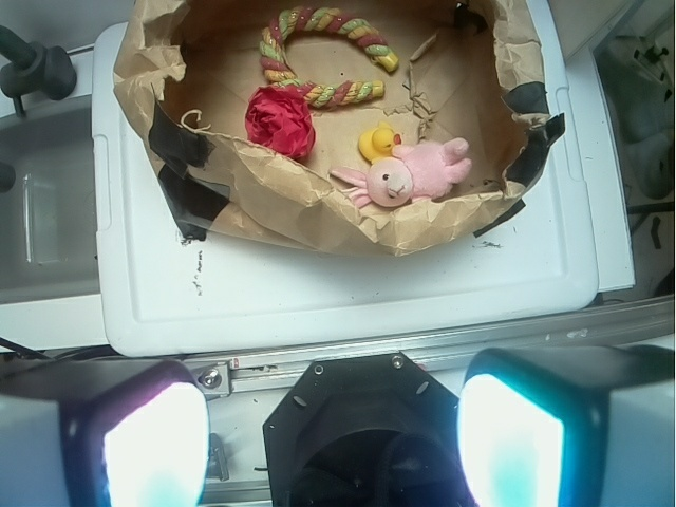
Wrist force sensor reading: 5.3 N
1. Work out how far the white tray near (317,296) is from the camera's viewpoint. I need it in centimetres.
28.4 centimetres
2. How far off is the spot at (283,137) from whoever took this picture (centimetres)?
24.3 centimetres
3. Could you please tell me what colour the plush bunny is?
The plush bunny is pink.
4. The duck near (377,142) is how far from the camera (centimetres)?
27.4 centimetres
5. What's the distance from my viewpoint to the bunny near (410,175) (centimetres)?
25.2 centimetres
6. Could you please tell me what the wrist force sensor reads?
The wrist force sensor reads 5.3 N.
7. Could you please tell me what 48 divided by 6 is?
Eight.
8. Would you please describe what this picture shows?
A brown paper bag with black tape on its edges sits on a white plastic surface, holding a multicoloured twisted rope, a crumpled red item, a small toy duck and a plush bunny, with the gripper at the bottom of the view.
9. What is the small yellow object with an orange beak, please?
A toy duck.
